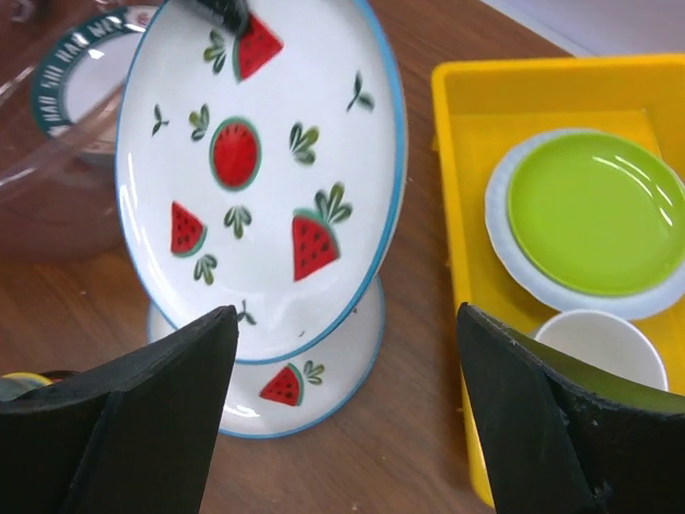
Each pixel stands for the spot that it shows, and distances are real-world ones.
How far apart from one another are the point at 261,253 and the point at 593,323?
0.21 metres

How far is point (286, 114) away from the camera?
0.22m

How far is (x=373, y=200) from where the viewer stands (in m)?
0.19

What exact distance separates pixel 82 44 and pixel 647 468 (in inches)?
23.70

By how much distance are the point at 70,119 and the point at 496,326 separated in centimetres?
49.7

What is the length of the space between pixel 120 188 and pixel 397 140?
0.19 meters

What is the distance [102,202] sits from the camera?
1.149 ft

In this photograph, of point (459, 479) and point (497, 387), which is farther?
point (459, 479)

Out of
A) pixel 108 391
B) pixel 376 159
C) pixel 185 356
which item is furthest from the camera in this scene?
pixel 376 159

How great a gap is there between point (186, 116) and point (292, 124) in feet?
0.25

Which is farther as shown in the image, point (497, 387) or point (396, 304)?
point (396, 304)

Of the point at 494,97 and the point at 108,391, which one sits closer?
the point at 108,391

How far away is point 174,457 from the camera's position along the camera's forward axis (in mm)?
96

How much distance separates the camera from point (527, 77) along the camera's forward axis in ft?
1.32

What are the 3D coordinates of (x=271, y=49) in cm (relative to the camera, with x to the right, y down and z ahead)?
(-3.6, -10.5, 21.5)

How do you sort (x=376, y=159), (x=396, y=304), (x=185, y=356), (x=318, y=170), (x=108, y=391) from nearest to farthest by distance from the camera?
(x=108, y=391), (x=185, y=356), (x=376, y=159), (x=318, y=170), (x=396, y=304)

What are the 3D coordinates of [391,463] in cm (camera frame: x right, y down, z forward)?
(3.9, 16.7, 34.0)

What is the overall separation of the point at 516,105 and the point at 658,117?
5.44 inches

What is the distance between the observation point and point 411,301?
386 mm

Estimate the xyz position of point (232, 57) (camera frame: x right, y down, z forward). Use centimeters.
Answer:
(-5.9, -10.6, 22.8)

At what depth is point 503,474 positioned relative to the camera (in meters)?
0.10

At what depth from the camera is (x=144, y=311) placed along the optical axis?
0.40 meters

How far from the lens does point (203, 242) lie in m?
0.26
